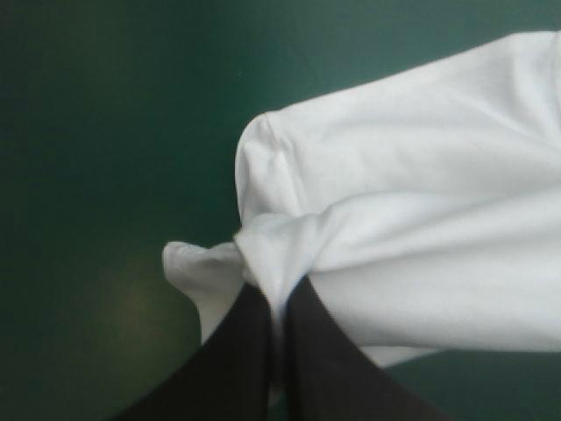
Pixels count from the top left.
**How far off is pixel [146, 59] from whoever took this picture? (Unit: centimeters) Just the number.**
27.3

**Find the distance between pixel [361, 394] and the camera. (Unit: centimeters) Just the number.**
6.5

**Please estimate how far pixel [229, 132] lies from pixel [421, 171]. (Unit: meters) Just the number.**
0.113

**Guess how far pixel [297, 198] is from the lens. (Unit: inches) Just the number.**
9.1

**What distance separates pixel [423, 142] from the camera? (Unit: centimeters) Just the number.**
23.2

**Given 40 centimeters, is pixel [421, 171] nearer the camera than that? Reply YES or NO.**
YES

